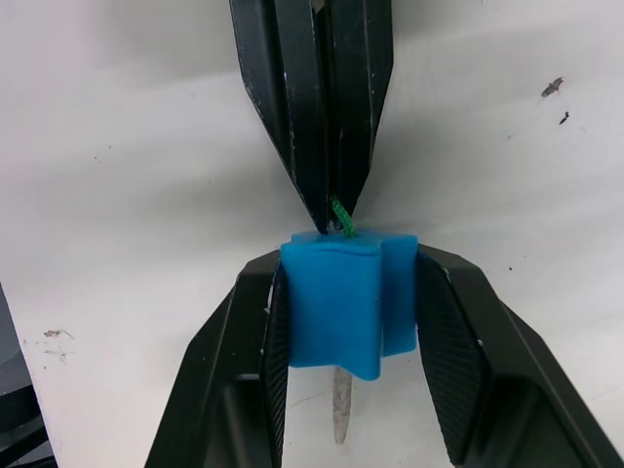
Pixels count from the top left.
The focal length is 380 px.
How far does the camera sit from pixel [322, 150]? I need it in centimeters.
8.4 cm.
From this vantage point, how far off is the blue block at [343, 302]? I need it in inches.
3.2 in.
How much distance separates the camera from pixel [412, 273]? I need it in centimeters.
8.7 cm.
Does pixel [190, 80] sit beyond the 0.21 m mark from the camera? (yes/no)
No.
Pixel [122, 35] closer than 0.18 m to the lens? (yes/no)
Yes.
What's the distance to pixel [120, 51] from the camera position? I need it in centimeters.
10.1 cm.
